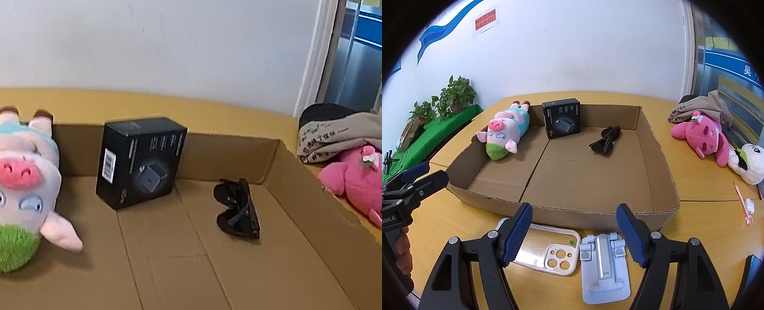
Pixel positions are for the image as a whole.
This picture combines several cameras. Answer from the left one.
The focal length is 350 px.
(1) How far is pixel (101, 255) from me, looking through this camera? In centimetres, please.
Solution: The depth is 33.1 centimetres.
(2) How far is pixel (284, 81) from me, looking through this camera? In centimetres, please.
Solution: Roughly 111.1 centimetres from the viewpoint.
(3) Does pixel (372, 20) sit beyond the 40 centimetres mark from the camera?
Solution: yes
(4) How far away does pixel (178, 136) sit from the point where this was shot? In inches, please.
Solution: About 17.1 inches.
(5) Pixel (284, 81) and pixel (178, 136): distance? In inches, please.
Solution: Roughly 31.0 inches in a straight line.
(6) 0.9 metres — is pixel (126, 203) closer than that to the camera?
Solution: yes
